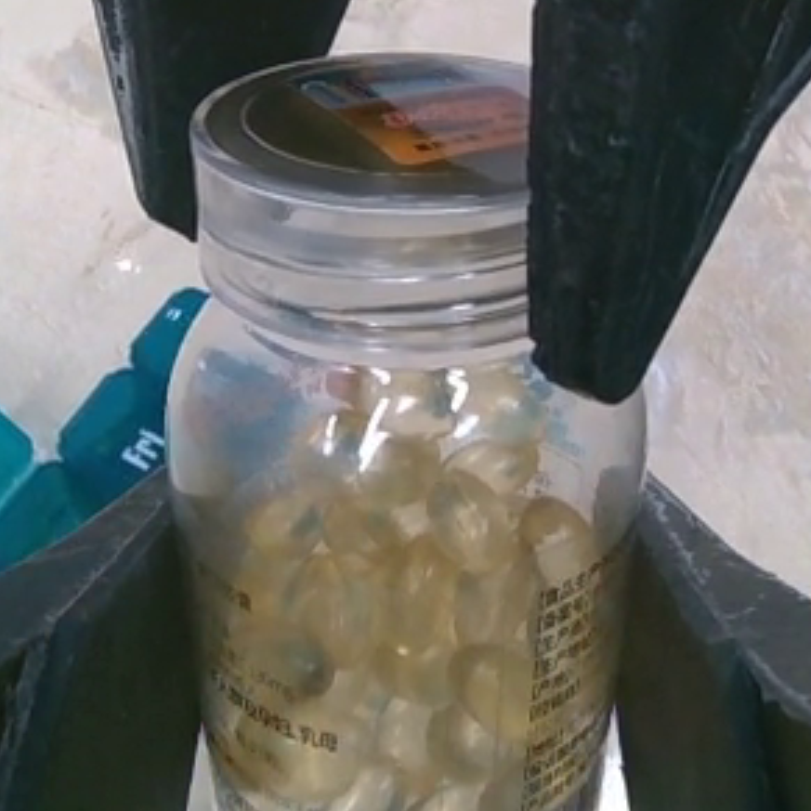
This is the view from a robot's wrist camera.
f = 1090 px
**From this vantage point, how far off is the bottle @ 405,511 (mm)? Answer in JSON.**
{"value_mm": 94}

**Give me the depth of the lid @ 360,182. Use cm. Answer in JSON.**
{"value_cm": 8}

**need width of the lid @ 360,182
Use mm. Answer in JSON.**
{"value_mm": 27}

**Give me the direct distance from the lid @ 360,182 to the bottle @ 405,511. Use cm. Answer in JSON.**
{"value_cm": 3}

